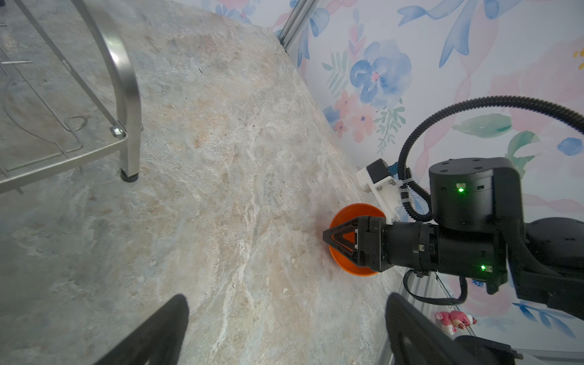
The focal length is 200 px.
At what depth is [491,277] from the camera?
0.700 ft

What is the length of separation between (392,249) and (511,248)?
110 millimetres

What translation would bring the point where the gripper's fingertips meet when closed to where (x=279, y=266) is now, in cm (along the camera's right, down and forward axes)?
(-1.1, 5.7, 20.4)

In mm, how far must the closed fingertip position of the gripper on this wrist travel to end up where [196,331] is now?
174

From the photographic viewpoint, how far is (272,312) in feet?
0.871

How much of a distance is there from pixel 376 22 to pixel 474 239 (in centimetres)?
50.9

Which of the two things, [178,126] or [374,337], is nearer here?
[178,126]

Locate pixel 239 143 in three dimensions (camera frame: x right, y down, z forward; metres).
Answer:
(-0.081, -0.070, 0.348)

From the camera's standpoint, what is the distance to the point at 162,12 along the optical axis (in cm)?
36.5

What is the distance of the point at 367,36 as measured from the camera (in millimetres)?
517

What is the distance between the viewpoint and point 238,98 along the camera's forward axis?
0.391 metres

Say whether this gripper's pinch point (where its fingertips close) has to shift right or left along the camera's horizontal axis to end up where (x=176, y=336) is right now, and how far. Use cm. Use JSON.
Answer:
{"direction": "left", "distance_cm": 4.5}

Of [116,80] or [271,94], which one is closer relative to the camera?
[116,80]

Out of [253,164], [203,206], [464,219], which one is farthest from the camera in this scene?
[253,164]

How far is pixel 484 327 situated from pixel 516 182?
58.9cm

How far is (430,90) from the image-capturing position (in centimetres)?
46.8

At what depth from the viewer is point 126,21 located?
12.31 inches

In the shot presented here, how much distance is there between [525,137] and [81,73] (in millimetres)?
727

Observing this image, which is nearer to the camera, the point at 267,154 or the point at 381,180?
the point at 381,180

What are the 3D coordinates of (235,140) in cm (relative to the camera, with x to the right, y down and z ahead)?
(-8.8, -7.4, 34.5)

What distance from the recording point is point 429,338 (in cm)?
6.7

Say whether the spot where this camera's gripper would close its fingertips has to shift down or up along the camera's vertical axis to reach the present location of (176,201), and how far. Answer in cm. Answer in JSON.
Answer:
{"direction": "up", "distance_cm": 3.5}

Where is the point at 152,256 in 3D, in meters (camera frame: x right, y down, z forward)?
(-0.141, 0.068, 0.215)

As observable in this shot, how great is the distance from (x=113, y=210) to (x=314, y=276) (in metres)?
0.276

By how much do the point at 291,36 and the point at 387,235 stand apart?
621mm

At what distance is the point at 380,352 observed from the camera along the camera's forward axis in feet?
1.128

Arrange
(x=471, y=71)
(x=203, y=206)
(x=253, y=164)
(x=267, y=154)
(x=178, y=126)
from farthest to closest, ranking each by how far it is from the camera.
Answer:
1. (x=471, y=71)
2. (x=267, y=154)
3. (x=253, y=164)
4. (x=178, y=126)
5. (x=203, y=206)
